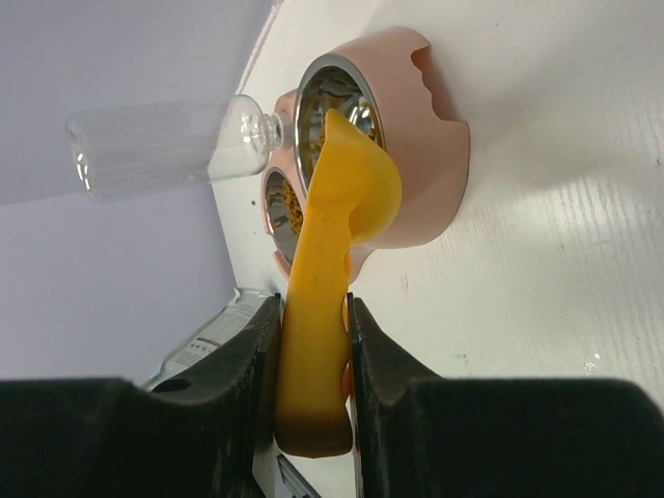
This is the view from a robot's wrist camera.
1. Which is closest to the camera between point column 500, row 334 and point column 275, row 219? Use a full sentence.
Between point column 275, row 219 and point column 500, row 334, the nearer to the camera turns out to be point column 500, row 334.
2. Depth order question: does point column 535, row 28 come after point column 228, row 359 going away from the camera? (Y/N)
Y
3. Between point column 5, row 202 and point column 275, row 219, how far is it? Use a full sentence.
Measured point to point, point column 275, row 219 and point column 5, row 202 are 721 mm apart.
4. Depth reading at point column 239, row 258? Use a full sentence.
The distance between the camera and point column 239, row 258 comes out to 890 mm.
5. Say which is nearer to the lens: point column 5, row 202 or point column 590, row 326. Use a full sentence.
In the depth comparison of point column 5, row 202 and point column 590, row 326, the closer one is point column 590, row 326.
